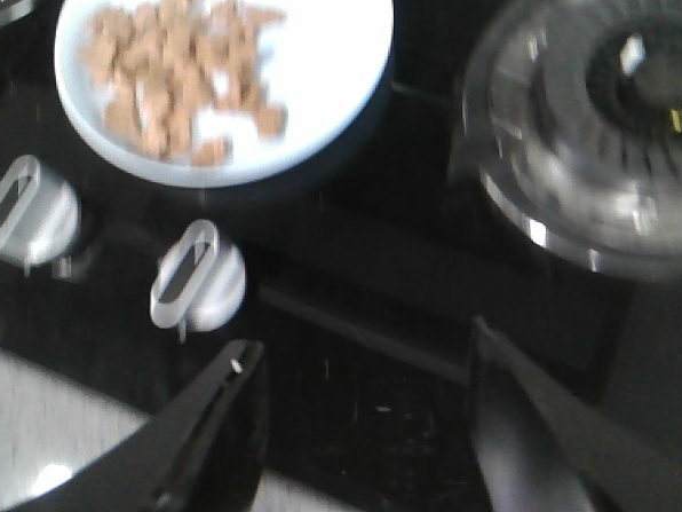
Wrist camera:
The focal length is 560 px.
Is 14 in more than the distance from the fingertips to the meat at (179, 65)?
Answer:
Yes
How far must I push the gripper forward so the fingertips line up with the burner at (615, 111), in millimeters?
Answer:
173 mm
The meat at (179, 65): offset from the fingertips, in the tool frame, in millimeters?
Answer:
Left 101 mm, up 43 mm and forward 226 mm
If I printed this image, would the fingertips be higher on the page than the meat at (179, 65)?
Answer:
No
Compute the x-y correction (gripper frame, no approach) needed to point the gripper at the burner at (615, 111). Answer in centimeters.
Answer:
Right 11.9 cm and up 2.6 cm
